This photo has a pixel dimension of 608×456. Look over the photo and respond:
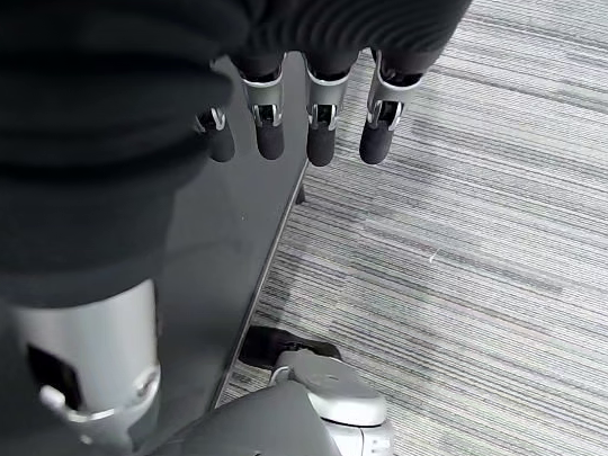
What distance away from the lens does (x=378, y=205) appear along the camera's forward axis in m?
0.639

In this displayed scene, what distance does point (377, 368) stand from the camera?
1.910 ft

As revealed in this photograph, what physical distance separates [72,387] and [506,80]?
2.556ft

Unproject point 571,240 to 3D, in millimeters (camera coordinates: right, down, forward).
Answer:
(436, 21, 593)

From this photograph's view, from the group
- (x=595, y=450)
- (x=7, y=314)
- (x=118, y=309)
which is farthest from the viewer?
(x=595, y=450)

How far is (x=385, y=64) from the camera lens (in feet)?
0.359

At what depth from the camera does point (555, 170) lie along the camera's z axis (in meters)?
0.619

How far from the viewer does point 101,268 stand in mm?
65

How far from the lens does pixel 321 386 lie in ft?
1.106

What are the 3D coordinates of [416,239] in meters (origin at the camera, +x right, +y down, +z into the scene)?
(0.193, 0.020, 0.619)

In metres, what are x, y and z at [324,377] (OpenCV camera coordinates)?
(0.022, 0.159, 0.373)

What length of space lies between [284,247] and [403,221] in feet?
0.710

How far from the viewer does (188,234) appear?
0.270 metres

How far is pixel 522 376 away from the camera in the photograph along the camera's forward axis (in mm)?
557

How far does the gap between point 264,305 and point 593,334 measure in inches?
20.72

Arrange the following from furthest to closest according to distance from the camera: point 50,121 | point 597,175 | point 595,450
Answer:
point 597,175, point 595,450, point 50,121

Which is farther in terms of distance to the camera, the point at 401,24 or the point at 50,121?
the point at 401,24

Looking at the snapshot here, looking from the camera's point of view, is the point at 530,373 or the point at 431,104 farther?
the point at 431,104

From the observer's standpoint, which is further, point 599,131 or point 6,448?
point 599,131

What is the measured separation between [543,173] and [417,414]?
45.4cm

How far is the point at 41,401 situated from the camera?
164 millimetres

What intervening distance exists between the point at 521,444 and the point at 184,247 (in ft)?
1.937

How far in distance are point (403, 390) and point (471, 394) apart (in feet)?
0.336
